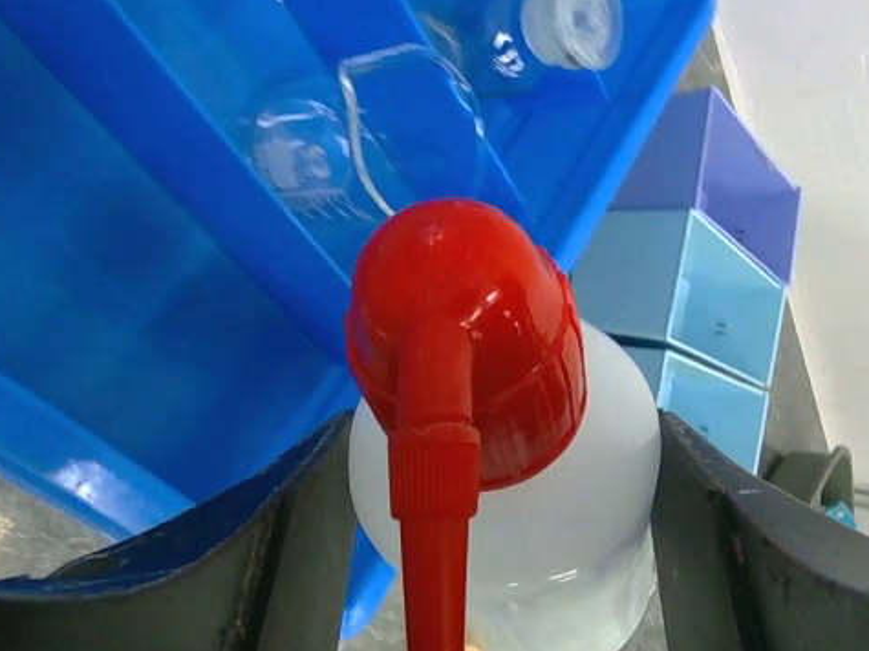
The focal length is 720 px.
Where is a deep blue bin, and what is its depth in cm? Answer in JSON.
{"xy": [130, 333], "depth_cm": 23.1}
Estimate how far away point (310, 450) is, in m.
0.118
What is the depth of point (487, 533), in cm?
12.1
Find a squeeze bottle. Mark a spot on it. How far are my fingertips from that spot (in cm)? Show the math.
Where the fingertips would meet: at (505, 425), depth ~ 14.9 cm
Squeeze bottle: at (505, 443), depth ~ 10.3 cm
Forward = object depth - fingertip depth = 10.3 - 14.9 = -4.6 cm
Right of the fingertips ~ 0.1 cm
Down from the fingertips ~ -0.3 cm
Straight-line distance = sqrt(forward**2 + right**2 + down**2) = sqrt((-4.6)**2 + 0.1**2 + (-0.3)**2) = 4.6 cm
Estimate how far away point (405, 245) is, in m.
0.089
